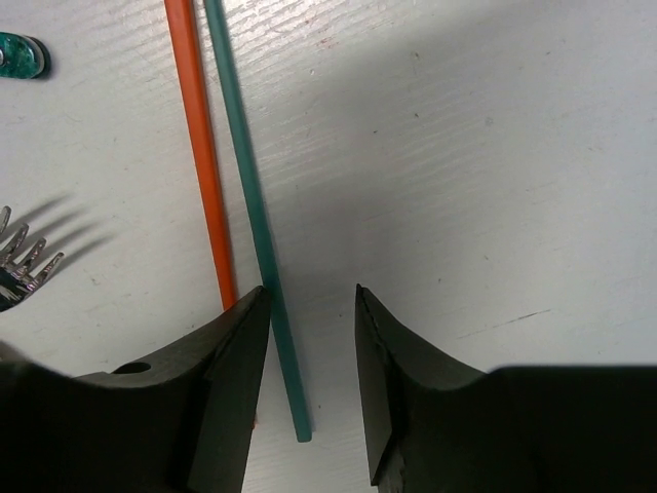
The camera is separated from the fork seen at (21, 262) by 5.9 inches.
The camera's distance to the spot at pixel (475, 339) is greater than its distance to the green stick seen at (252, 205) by 1.0 inches.
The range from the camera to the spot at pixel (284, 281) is 6.1 inches.
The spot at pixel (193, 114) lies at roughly 5.0 inches from the camera.
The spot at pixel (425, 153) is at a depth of 5.3 inches.
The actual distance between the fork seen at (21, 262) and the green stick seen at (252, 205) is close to 3.6 inches.
